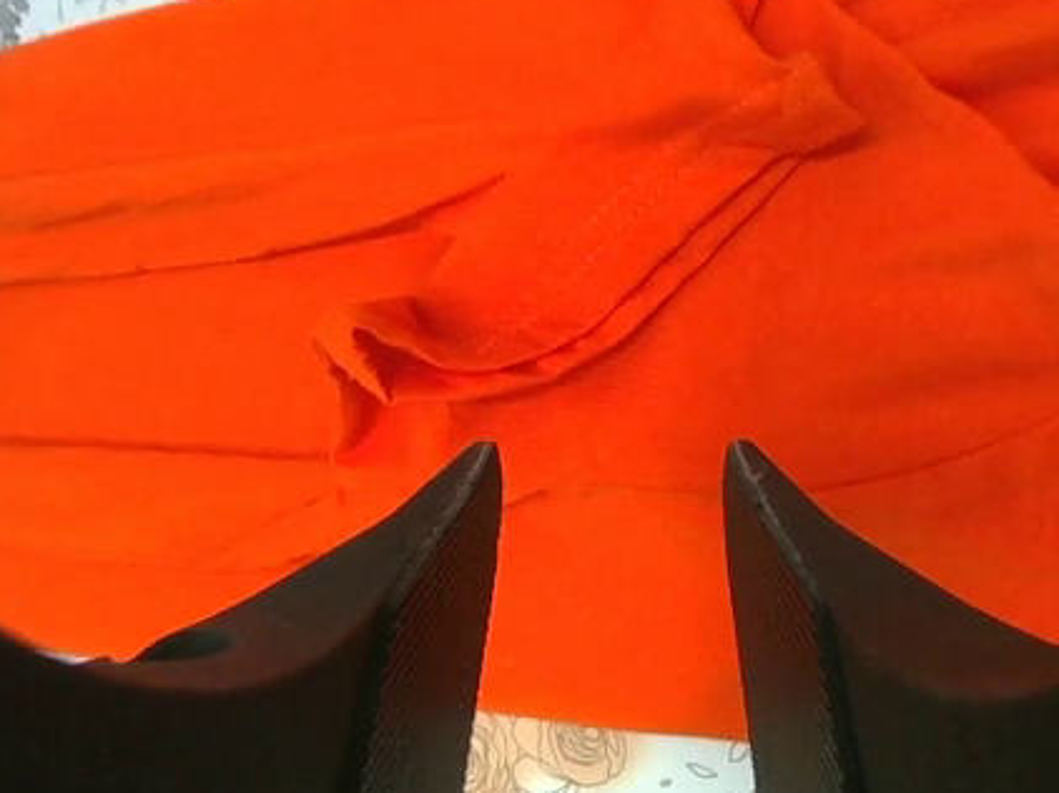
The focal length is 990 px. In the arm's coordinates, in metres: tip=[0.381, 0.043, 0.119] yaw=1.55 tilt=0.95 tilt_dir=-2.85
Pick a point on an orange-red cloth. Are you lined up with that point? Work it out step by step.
Orange-red cloth: pixel (914, 149)
Spot straight below the gripper: (766, 424)
Gap right in the picture ≈ 0.034 m
Gap up in the picture ≈ 0.063 m
Picture right, in the arm's axes = (cos(yaw), sin(yaw)) = (cos(1.55), sin(1.55)) = (0.021, 1.000)
Picture up, in the arm's axes = (-sin(yaw), cos(yaw)) = (-1.000, 0.021)
Move = gap right × picture right + gap up × picture up = 0.034 × (0.021, 1.000) + 0.063 × (-1.000, 0.021) = (-0.062, 0.035) m
Target = tip + move = (0.381, 0.043) + (-0.062, 0.035) = (0.319, 0.078) m
Distance to move = √((-0.062)² + 0.035²) = 0.071 m
Lined up (within 0.02 m)? 0.071 ≥ 0.02, so no
